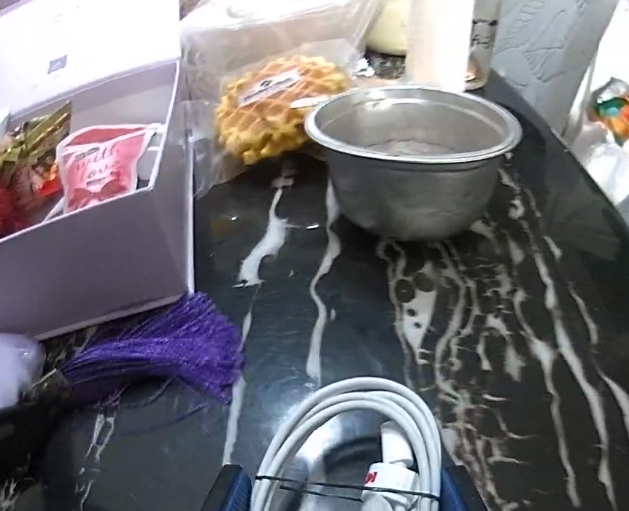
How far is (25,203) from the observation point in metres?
0.246

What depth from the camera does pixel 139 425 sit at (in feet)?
0.486

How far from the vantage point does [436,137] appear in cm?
23.4

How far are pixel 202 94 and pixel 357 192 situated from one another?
7.50 inches

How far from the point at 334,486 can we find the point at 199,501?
44 mm

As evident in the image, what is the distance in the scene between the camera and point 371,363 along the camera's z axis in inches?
6.35

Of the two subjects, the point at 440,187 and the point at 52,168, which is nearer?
the point at 440,187

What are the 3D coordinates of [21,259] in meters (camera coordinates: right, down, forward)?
(-0.122, -0.005, 0.160)

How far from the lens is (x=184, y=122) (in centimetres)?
27.4

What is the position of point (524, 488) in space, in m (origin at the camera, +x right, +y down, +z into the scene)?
(0.067, 0.071, 0.117)

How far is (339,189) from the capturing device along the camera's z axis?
0.206 m

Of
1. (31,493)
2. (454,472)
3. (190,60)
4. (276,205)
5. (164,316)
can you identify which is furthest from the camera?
(190,60)

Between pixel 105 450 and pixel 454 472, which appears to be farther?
pixel 105 450

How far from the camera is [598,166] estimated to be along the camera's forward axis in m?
1.401

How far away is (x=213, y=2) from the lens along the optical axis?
0.319m

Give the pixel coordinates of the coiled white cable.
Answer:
(347,501)

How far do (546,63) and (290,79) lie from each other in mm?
402

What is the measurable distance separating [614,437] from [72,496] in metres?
0.198
